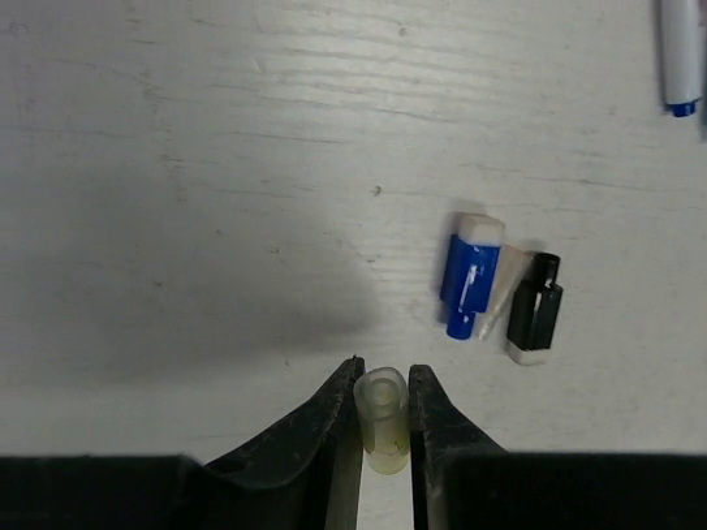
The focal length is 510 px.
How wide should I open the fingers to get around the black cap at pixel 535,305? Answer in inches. roughly 0.6 inches
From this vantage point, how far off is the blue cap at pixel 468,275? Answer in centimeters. roughly 16.0 centimeters
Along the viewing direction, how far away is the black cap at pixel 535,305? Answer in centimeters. roughly 17.4 centimeters
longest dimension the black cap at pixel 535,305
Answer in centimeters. roughly 3.5 centimeters
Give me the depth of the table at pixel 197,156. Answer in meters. roughly 0.132 meters
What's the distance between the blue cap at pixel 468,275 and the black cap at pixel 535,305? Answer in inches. roughly 1.2 inches
